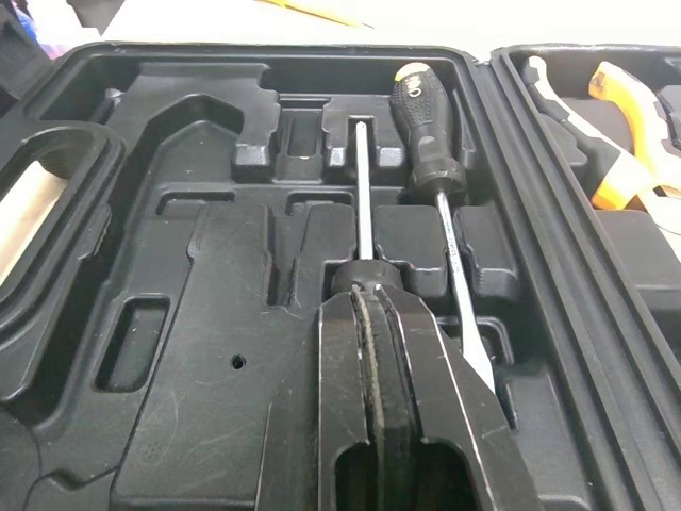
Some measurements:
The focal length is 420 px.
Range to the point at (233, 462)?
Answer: Depth: 91mm.
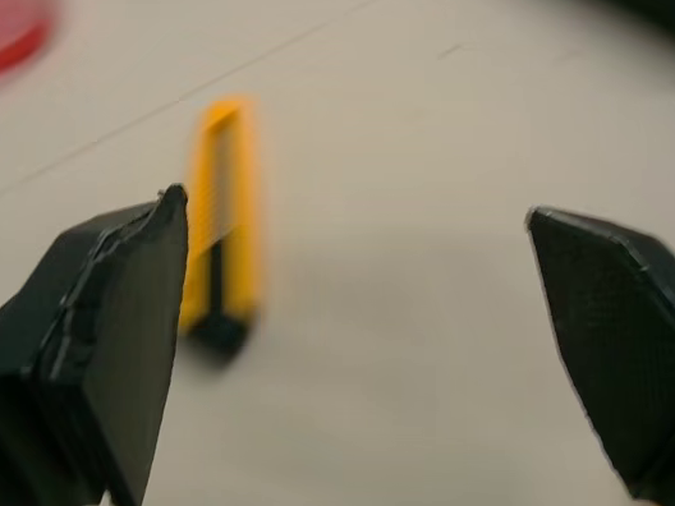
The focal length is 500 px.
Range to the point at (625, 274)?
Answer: Depth: 69mm.
